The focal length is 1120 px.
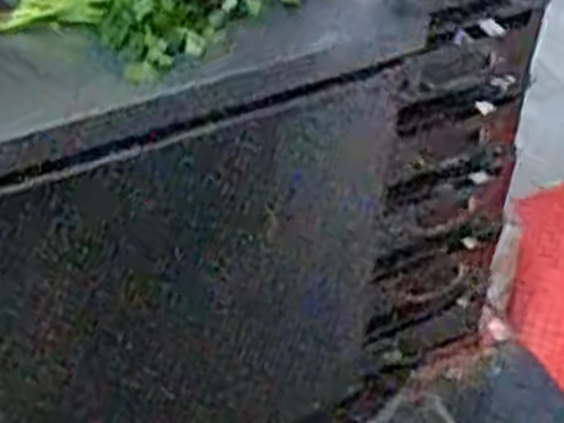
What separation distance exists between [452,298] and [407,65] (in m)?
0.485

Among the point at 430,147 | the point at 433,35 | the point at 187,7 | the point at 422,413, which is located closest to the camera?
the point at 187,7

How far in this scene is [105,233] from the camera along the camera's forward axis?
1.106m

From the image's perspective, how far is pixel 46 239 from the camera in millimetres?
1104

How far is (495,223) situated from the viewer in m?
1.557

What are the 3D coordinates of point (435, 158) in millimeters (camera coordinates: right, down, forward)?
(204, -70, 1491)

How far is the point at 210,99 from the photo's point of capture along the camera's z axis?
1.056m

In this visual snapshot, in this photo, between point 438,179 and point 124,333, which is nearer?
point 124,333

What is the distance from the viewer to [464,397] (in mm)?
1695

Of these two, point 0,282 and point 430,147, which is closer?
point 0,282

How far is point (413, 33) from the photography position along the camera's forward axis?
4.170 feet

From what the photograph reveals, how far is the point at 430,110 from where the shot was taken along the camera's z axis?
4.625ft

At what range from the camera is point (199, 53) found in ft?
3.454

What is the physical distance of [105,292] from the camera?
3.677ft

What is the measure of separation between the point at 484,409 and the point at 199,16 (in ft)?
2.914

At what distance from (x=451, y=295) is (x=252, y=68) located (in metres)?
0.705

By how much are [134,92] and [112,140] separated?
5.2 centimetres

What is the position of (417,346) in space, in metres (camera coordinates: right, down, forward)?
(0.205, 0.203, 1.691)

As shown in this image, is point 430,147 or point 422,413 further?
point 422,413

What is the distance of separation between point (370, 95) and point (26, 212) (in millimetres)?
413

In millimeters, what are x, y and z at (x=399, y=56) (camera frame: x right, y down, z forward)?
(133, -176, 1271)

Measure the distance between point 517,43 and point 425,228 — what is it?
0.986ft

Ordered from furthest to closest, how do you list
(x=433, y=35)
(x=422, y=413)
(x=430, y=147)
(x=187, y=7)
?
(x=422, y=413)
(x=430, y=147)
(x=433, y=35)
(x=187, y=7)
